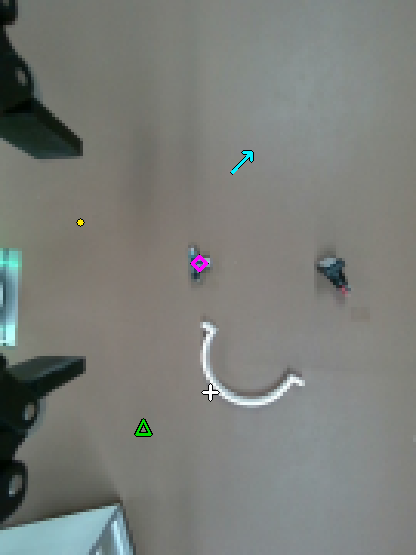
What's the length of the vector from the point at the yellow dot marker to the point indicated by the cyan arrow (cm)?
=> 34.2
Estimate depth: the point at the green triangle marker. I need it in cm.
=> 60.6
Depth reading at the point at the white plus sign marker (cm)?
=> 58.6
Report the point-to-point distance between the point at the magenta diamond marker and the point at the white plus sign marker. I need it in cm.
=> 22.6
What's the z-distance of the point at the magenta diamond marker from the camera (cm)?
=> 58.3
